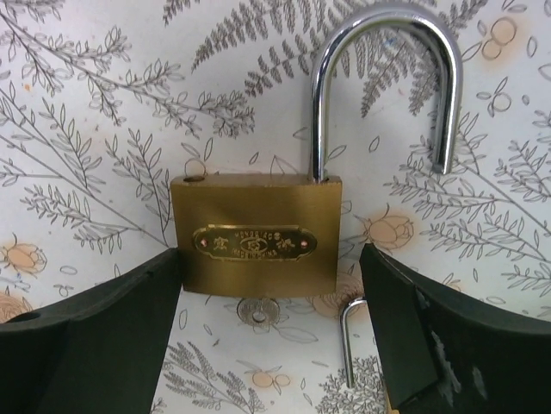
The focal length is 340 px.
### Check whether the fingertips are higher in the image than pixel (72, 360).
Yes

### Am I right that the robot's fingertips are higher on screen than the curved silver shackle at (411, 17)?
No

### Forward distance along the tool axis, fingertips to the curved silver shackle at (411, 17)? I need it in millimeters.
Approx. 46 mm

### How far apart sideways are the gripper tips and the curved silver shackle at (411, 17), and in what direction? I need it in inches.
1.9 in to the right

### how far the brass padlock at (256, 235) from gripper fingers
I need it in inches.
Approx. 0.8 in

